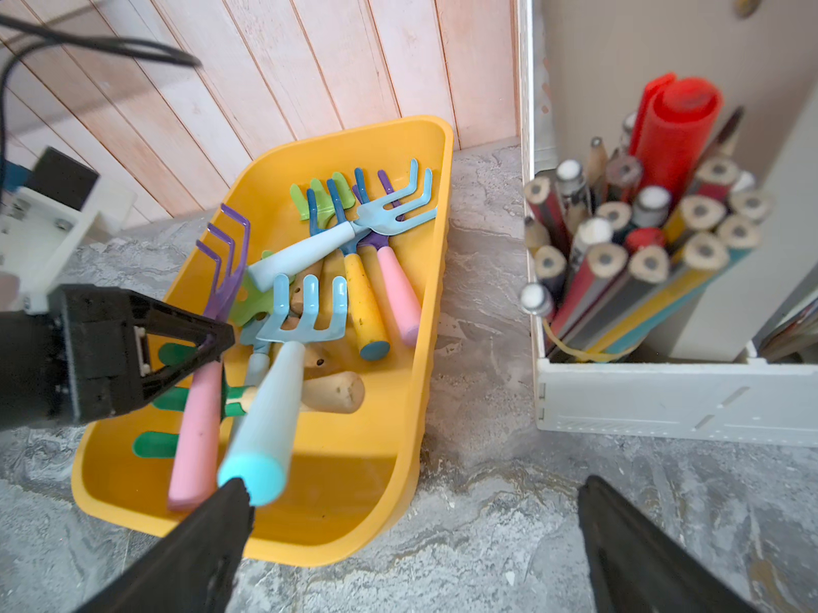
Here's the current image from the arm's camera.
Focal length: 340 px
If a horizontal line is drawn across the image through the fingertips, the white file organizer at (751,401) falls above it.
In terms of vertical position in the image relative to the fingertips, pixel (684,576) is further down.
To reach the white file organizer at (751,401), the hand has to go right.
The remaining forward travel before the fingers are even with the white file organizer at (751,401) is 0.060 metres.
